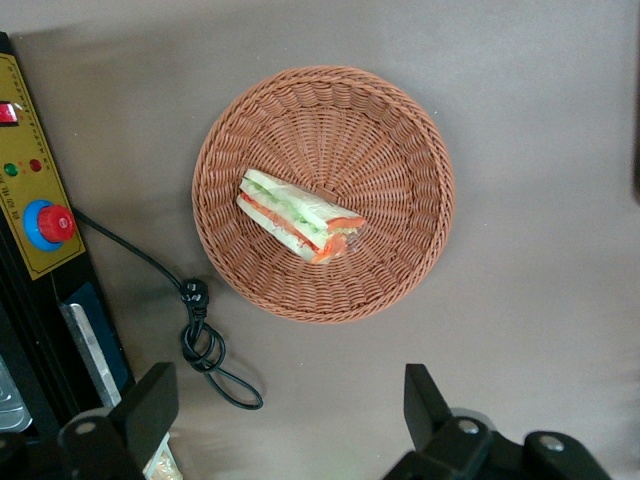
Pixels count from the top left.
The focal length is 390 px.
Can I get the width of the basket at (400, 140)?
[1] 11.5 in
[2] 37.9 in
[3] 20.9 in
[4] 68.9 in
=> 1
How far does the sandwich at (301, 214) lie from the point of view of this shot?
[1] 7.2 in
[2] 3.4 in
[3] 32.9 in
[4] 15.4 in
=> 4
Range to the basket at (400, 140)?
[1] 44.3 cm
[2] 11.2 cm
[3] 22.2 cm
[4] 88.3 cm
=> 1
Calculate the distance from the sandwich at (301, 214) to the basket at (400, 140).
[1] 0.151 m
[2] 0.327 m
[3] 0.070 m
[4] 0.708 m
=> 1
